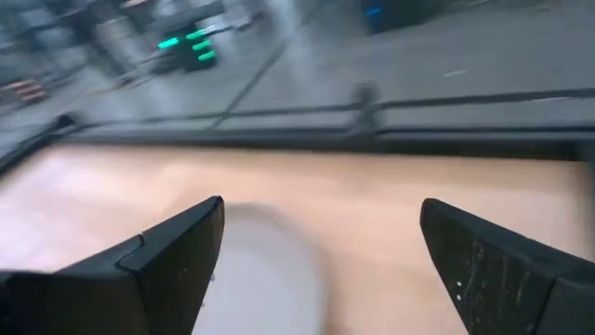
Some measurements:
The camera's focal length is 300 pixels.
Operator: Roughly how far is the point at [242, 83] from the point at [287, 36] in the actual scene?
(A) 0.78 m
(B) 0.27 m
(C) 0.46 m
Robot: (A) 0.78 m
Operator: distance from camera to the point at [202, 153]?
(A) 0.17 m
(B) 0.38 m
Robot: (B) 0.38 m
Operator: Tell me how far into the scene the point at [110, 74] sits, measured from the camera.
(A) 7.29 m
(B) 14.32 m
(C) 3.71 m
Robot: (C) 3.71 m
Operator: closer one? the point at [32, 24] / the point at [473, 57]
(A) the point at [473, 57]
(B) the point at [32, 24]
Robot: (A) the point at [473, 57]
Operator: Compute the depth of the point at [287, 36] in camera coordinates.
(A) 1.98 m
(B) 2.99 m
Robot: (B) 2.99 m
